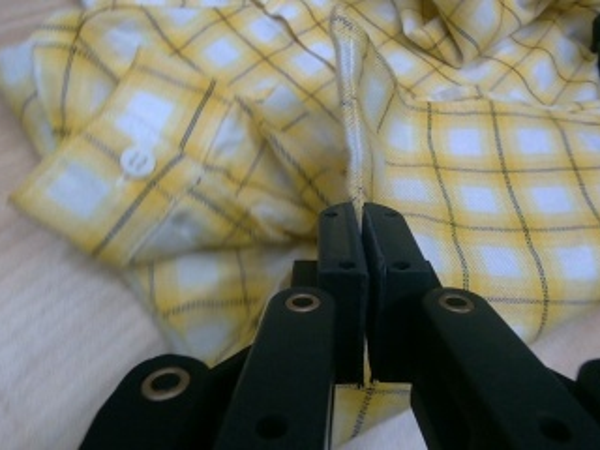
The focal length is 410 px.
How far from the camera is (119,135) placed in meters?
0.131

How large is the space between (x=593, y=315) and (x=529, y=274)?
3.7 cm

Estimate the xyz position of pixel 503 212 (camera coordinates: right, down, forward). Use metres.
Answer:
(0.087, -0.005, 0.169)

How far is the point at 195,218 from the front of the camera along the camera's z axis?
0.134m

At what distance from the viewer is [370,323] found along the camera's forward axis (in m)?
0.083

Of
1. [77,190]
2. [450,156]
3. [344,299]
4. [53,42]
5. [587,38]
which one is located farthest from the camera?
[587,38]

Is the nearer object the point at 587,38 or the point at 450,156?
the point at 450,156

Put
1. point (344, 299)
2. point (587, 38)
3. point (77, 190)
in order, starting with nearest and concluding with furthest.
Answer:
point (344, 299)
point (77, 190)
point (587, 38)

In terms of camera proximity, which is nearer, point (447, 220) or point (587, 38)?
point (447, 220)

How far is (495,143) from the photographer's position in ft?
0.614

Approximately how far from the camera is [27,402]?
0.399 feet

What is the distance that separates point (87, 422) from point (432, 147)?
16.5cm

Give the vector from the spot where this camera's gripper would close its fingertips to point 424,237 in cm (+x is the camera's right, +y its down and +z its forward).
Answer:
(3.4, -0.3, 4.5)

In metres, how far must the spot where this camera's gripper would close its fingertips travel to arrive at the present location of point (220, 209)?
0.050

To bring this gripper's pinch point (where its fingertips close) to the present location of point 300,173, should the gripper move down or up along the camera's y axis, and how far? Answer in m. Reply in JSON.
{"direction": "up", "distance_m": 0.026}

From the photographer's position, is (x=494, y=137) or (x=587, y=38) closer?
(x=494, y=137)

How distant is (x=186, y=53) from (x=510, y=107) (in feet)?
0.520

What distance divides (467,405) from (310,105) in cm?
14.1

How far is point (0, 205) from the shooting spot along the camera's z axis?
14.7cm

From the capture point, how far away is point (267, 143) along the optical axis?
154 mm

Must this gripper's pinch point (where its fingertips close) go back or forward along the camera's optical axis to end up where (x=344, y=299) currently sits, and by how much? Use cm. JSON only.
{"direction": "back", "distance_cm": 3.4}

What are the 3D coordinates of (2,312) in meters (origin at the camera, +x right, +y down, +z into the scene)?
(-0.093, 0.027, 0.131)

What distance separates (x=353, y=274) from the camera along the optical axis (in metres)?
0.078

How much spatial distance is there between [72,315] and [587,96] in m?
0.269

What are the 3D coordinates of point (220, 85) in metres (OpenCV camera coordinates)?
(-0.030, -0.053, 0.156)

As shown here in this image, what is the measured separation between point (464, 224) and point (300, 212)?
70 millimetres

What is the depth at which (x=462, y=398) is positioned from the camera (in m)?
0.056
